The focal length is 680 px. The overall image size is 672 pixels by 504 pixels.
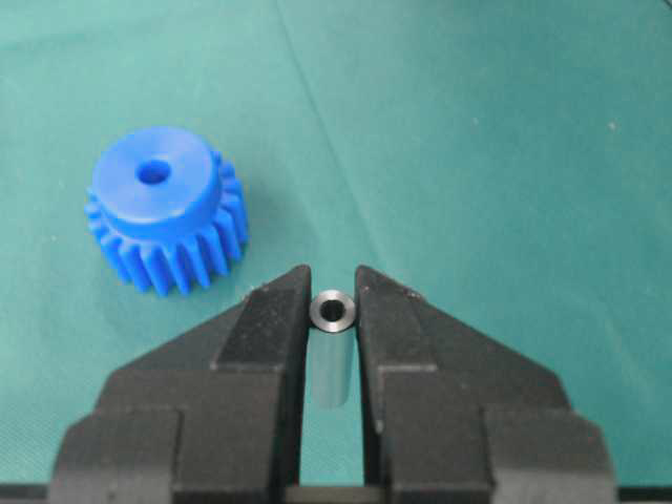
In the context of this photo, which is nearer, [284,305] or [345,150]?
[284,305]

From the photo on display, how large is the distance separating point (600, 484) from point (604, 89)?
31.6 cm

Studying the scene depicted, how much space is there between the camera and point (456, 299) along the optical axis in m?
0.29

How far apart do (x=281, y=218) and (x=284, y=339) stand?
0.684ft

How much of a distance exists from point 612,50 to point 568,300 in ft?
0.54

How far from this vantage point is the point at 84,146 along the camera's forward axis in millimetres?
341

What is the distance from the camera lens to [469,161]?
32.9cm

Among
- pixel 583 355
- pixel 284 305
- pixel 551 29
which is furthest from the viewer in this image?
pixel 551 29

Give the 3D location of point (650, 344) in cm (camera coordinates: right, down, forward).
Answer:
(12.8, 3.3, 27.4)

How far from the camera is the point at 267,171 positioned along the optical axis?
12.96 inches

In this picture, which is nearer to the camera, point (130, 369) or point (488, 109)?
point (130, 369)

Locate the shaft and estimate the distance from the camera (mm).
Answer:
[334,358], 152 mm

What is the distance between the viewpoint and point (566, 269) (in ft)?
0.97

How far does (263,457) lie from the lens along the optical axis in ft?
0.27

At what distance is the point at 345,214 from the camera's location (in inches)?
12.34

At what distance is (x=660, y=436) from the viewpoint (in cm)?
25.3

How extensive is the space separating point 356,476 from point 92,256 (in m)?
0.15

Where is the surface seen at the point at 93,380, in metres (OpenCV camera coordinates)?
(-0.095, 0.047, 0.272)
